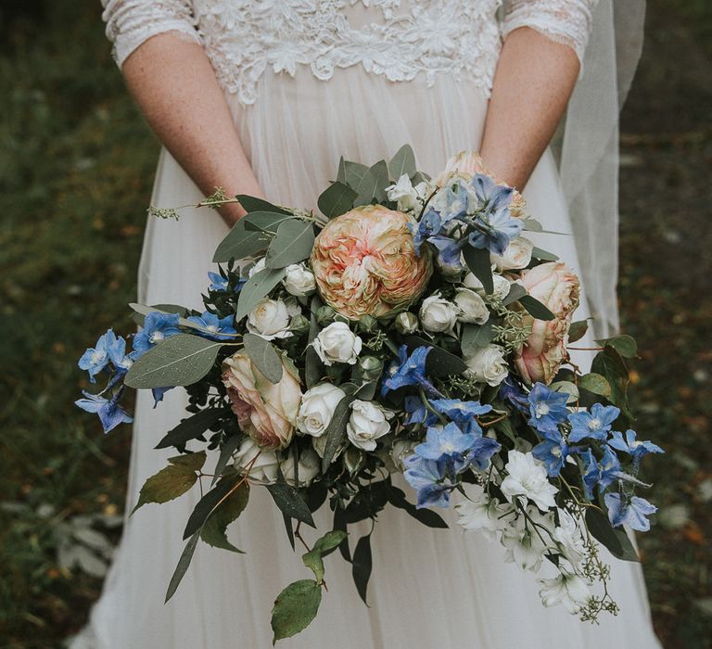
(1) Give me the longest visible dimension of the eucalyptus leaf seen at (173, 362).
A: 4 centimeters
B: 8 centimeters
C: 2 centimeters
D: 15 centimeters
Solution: B
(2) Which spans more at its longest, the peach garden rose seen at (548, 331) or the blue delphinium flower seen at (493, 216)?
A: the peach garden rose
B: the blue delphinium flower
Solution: A
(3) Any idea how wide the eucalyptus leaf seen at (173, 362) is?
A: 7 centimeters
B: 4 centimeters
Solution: B
